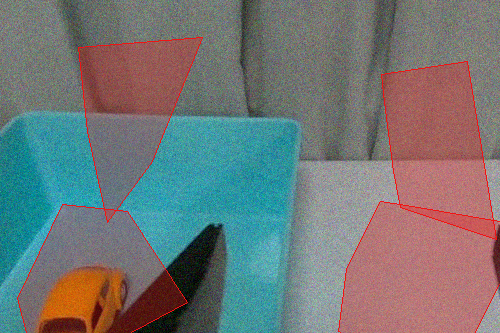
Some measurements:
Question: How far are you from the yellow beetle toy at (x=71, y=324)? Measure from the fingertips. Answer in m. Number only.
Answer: 0.295

